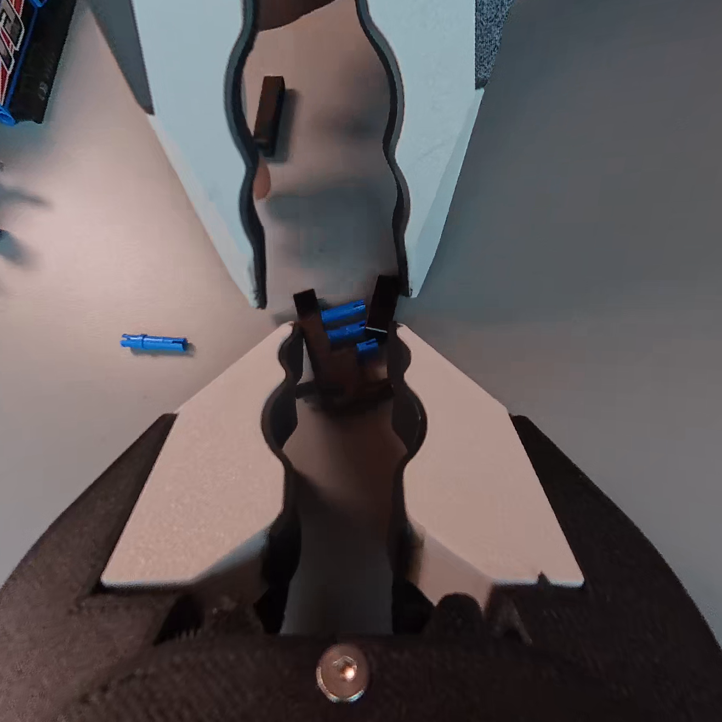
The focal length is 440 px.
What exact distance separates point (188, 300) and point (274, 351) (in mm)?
72

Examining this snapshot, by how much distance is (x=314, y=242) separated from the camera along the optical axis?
172mm

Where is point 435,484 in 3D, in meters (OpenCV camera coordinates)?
(0.013, 0.022, 0.078)

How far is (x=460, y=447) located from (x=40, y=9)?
0.294 meters

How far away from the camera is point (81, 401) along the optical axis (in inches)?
6.26

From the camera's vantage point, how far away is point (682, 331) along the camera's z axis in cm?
14.9

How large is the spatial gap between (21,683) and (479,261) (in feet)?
0.522

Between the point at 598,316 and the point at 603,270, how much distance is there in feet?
0.058

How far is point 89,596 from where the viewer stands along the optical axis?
0.059m

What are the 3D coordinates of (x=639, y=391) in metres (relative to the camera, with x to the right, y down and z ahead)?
(0.089, 0.010, 0.144)

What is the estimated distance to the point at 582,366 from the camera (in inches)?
5.84

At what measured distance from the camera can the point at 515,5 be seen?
200mm

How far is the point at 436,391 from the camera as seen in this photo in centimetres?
10.3

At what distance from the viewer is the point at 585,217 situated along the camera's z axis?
0.543 feet

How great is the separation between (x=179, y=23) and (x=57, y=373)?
126 mm

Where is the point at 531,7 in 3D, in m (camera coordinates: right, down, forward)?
(0.074, -0.153, 0.199)

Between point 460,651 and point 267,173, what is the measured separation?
0.173 metres

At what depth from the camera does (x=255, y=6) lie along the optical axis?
106 millimetres
